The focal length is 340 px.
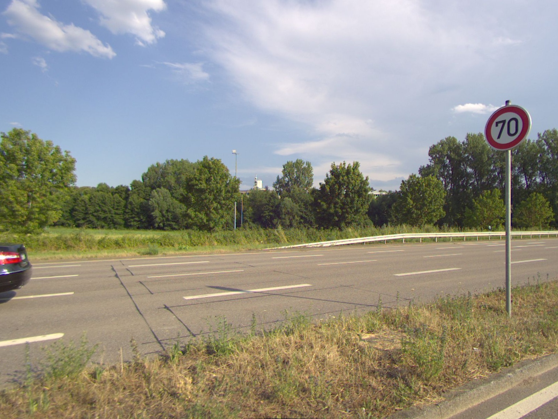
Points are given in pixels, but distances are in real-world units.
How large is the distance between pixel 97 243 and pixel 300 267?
14344mm

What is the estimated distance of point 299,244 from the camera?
21.4m

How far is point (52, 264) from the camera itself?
1237 centimetres

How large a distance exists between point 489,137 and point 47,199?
30816 mm

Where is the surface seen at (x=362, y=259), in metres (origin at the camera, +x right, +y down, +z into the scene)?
(3.22, 1.86, 13.16)

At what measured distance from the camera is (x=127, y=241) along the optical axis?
2081 centimetres

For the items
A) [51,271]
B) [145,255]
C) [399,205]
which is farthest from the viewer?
[399,205]

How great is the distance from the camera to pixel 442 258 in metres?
13.1

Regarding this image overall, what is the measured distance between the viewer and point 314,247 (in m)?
20.8

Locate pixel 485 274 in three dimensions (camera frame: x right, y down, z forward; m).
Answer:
(5.42, 1.65, 8.89)

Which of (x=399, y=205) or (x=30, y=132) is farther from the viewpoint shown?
(x=399, y=205)

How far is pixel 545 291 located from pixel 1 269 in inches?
371

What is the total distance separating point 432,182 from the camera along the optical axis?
161 ft

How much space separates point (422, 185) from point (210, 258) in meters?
41.8

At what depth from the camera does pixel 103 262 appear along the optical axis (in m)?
13.3

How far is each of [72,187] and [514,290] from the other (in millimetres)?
30707

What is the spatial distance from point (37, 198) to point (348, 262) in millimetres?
24932

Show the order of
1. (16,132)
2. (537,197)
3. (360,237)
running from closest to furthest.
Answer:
(360,237), (16,132), (537,197)

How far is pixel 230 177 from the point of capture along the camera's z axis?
112ft

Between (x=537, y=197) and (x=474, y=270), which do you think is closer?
(x=474, y=270)

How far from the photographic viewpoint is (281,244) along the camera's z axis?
68.6 feet

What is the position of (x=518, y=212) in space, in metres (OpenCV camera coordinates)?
(46.55, 0.64, 65.76)

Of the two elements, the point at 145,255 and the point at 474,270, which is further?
the point at 145,255
